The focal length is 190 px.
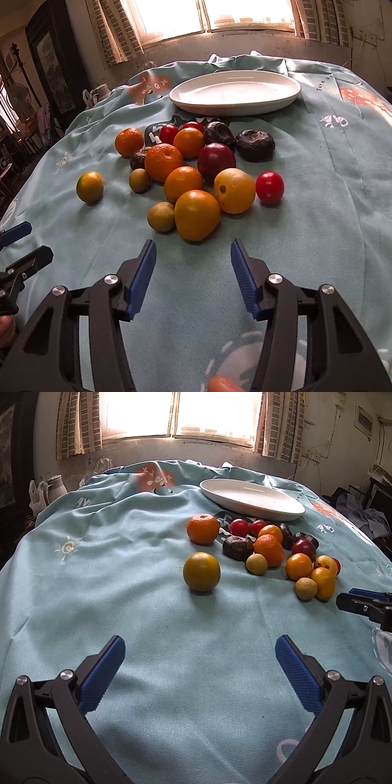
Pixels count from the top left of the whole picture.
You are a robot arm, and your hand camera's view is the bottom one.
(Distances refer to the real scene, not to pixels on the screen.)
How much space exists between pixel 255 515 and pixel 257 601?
199 millimetres

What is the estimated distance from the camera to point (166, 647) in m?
0.14

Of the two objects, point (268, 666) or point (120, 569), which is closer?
point (268, 666)

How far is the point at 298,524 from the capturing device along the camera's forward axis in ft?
1.13

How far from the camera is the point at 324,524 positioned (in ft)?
1.18

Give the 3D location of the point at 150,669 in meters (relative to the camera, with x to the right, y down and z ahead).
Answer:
(-0.035, 0.062, 0.128)

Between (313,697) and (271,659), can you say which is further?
(271,659)

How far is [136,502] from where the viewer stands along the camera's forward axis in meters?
0.31

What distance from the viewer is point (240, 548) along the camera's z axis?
227mm

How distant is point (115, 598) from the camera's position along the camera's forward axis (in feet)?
0.57

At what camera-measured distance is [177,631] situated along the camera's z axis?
15.7cm

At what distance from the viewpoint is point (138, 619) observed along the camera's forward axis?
16.1cm

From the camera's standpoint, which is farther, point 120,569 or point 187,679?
point 120,569

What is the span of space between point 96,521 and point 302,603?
0.33m

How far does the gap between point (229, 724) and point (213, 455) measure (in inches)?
52.00

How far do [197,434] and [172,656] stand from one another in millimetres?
1254

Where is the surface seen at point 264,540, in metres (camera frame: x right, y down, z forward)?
(0.086, -0.060, 0.219)
